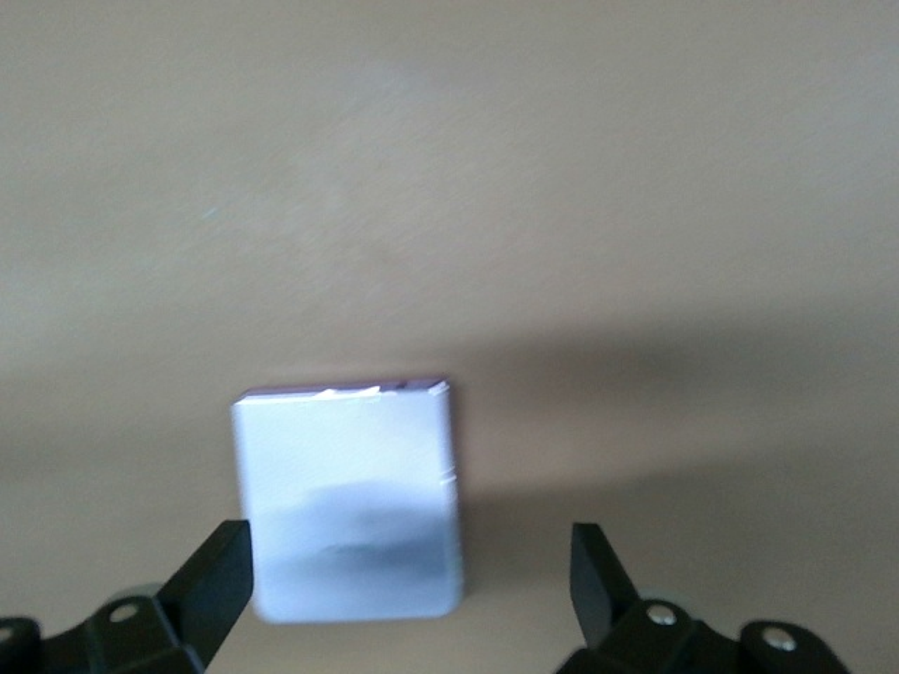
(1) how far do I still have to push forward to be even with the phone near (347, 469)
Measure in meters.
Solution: That'd be 0.026 meters.
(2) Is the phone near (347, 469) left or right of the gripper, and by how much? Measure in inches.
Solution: Estimate: 1.0 inches to the left.
